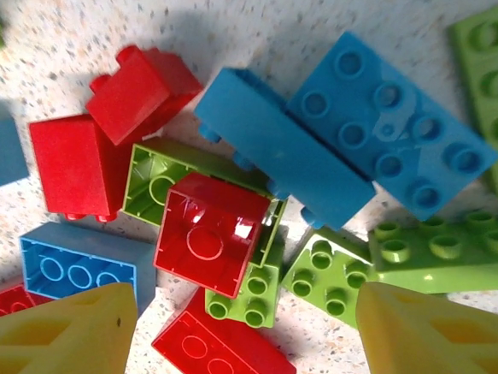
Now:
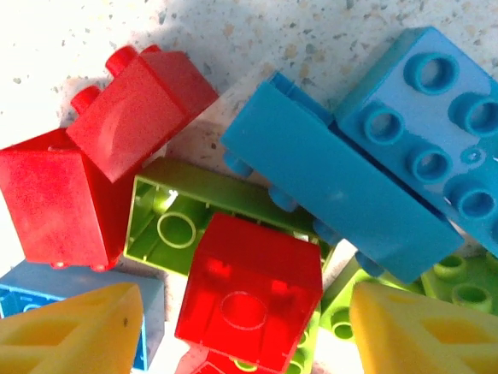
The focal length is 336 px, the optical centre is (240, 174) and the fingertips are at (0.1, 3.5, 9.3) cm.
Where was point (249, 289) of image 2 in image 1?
[210, 223]
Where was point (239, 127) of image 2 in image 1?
[207, 102]
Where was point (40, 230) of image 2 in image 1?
[60, 187]
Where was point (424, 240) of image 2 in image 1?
[346, 191]
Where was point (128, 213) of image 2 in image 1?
[127, 174]
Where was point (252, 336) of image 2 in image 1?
[212, 267]
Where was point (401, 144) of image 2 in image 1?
[331, 118]
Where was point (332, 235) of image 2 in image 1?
[282, 193]
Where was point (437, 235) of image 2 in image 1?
[354, 187]
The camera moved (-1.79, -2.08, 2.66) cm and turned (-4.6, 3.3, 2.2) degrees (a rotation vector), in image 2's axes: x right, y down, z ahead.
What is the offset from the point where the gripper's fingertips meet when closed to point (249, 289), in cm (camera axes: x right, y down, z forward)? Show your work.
Same point in image 1: (210, 223)
Lens distortion: small
With the camera's turn undone = (210, 223) rotated by (4.6, -3.3, -2.2) degrees = (192, 197)
Parallax in y = 197 - 289 = -92 px
Pixels from centre = 197 - 174 = 23 px
Depth = (focal length * move down - pixels from centre * move ahead) / parallax = (336 * (-2.08) - 23 * 2.66) / (-92) = (-698.88 - 61.18) / (-92) = -760.06 / (-92) = 8.3 cm
Right of the camera = (x - centre x) * depth / focal length = (249 - 240) * 8.3 / 336 = 0.2 cm
Down from the camera = (y - centre y) * depth / focal length = (289 - 174) * 8.3 / 336 = 2.8 cm
From the fingertips = (right, down, depth) - fingertips = (0.2, 2.8, 8.3) - (0.1, 3.5, 9.3) = (0.1, -0.7, -1.0) cm
Between the fingers? maybe
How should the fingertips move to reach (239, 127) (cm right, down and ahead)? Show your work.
Same point in image 1: (207, 102)
Lens distortion: small
With the camera's turn undone = (207, 102) rotated by (4.6, -3.3, -2.2) degrees = (183, 74)
Parallax in x = 183 - 239 = -56 px
Pixels from centre = 183 - 240 = -57 px
Depth = (focal length * move right - pixels from centre * move ahead) / parallax = (336 * (-1.79) - (-57) * 2.66) / (-56) = (-601.44 - (-151.62)) / (-56) = -449.82 / (-56) = 8.0 cm
Right of the camera = (x - centre x) * depth / focal length = (239 - 240) * 8.0 / 336 = 0.0 cm
Down from the camera = (y - centre y) * depth / focal length = (127 - 174) * 8.0 / 336 = -1.1 cm
From the fingertips = (right, down, depth) - fingertips = (0.0, -1.1, 8.0) - (0.1, 3.5, 9.3) = (-0.1, -4.6, -1.3) cm
Between the fingers? no
